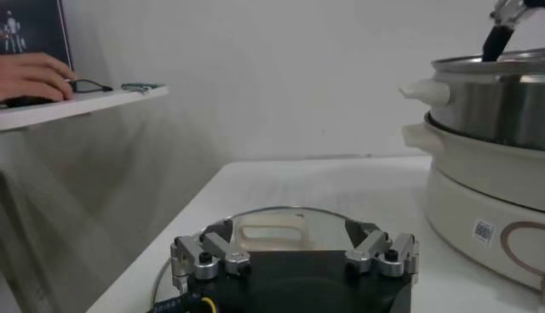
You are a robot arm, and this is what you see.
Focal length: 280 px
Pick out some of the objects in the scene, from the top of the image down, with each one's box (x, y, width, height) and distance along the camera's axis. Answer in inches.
black computer monitor: [0, 0, 73, 69], 24.1 in
white electric cooker: [400, 49, 145, 241], 10.7 in
stainless steel steamer pot: [400, 49, 145, 102], 9.8 in

